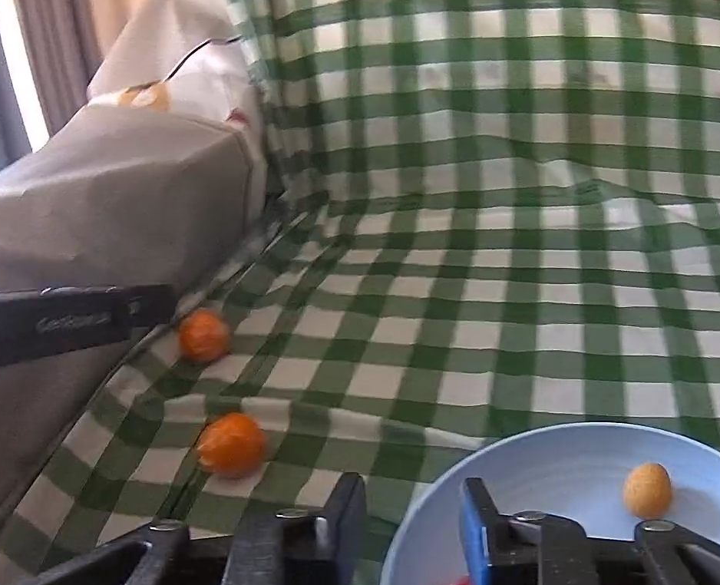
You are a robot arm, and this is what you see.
What's the length of the vector from pixel column 80, row 275 to the checked cloth at column 573, row 301 (centimeters)?
36.0

If I'm looking through this camera, how far away is the checked cloth at column 573, row 301 (centimeters)?
42.1

Please report the distance between the lens and pixel column 80, row 275. Answer in centimeters.
36.3

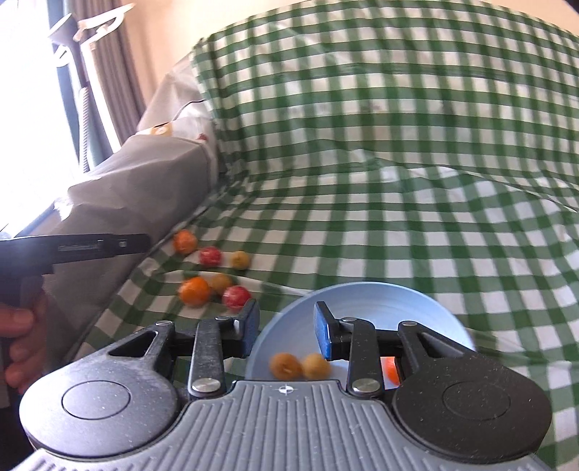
What's the length of the vector from the blue plate at column 376, row 308 to pixel column 213, row 54 (centimeters)?
66.6

If I'm looking through this camera, how far away is the blue plate at column 376, row 308 (centimeters)?
26.3

Please report the distance between the lens and pixel column 380, row 206. Answer in centimeters.
42.7

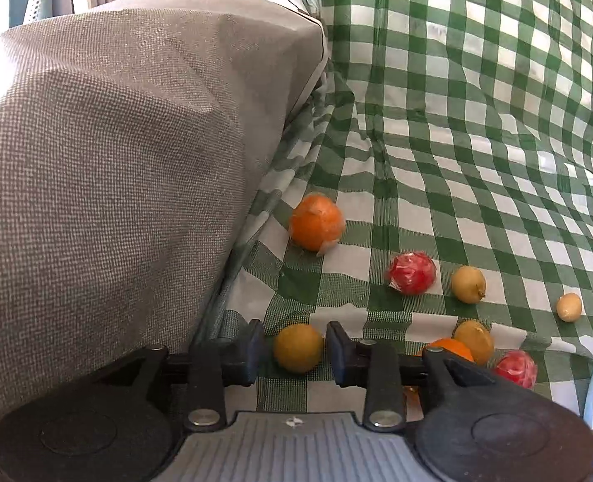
What's the length of the vector from pixel column 203, row 102 to the grey woven fabric bag at column 119, row 164 (centimeters)?
4.8

If I'm looking through this camera, how far away is the small yellow-brown round fruit at column 298, row 348 (centimeters)?
14.6

Please report the distance between the lens and the grey woven fabric bag at column 119, row 164. Answer in centimeters.
8.3

